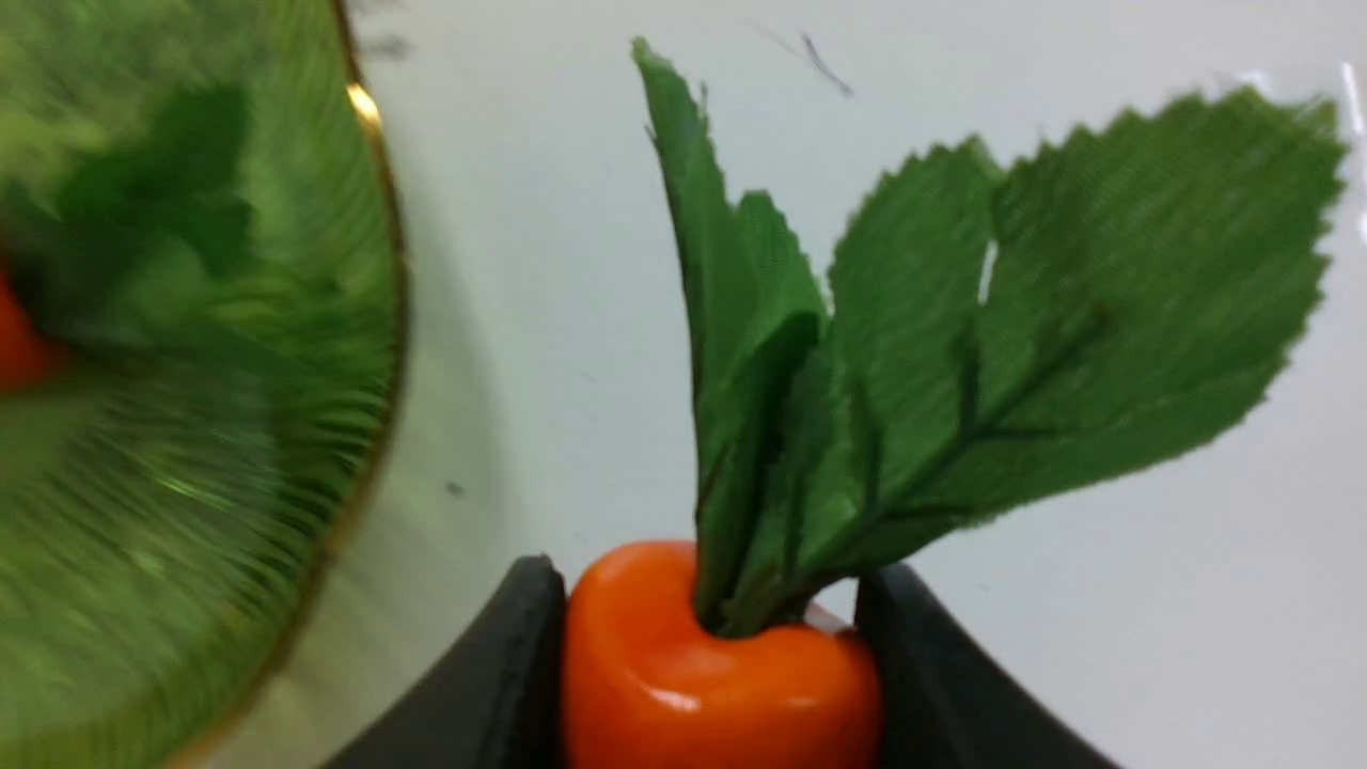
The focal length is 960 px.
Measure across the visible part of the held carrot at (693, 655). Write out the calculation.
Real span ≈ 3.0 cm
Edges: (564, 655), (869, 655)
Span in the image = 869 − 564 = 305 px
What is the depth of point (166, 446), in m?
0.21
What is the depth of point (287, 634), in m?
0.21
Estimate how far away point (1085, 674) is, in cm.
24.5
